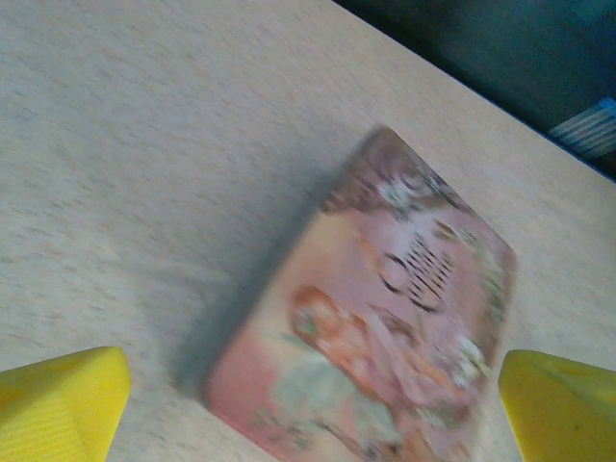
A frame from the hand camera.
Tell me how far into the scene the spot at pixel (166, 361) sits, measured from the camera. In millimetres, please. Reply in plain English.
Maybe 251 mm.
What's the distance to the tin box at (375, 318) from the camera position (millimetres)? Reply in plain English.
Somewhere near 240 mm.
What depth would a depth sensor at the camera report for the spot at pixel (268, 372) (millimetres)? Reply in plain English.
It's 195 mm away.
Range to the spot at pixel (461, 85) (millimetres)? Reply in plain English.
Estimated at 558 mm.
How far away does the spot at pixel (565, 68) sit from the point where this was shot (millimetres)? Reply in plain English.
Estimated at 548 mm.
